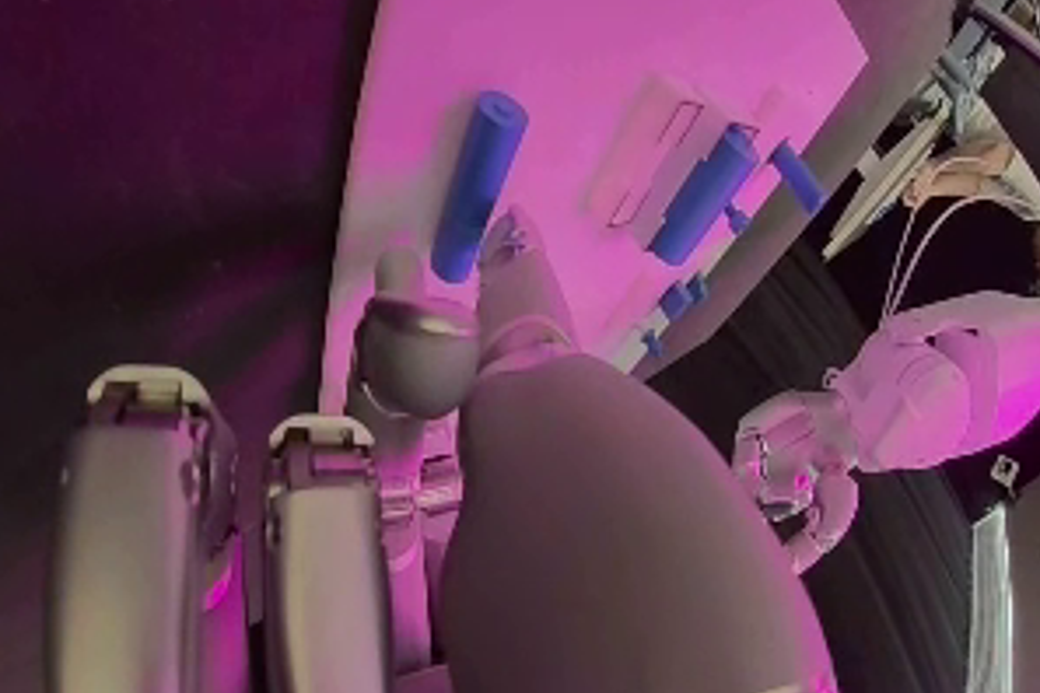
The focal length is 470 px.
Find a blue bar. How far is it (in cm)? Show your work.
Position in the image: (474, 180)
Edge pixels: (446, 276), (506, 97)
Span in pixels = sqrt((506 - 446)^2 + (276 - 97)^2) = 189 px
Real span: about 4.8 cm
Distance from the camera = focal length * real span / span in pixels = 470 * 4.8 / 189 = 11.9 cm
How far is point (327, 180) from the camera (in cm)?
11.4
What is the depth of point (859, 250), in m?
1.924
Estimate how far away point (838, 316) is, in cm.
195.3
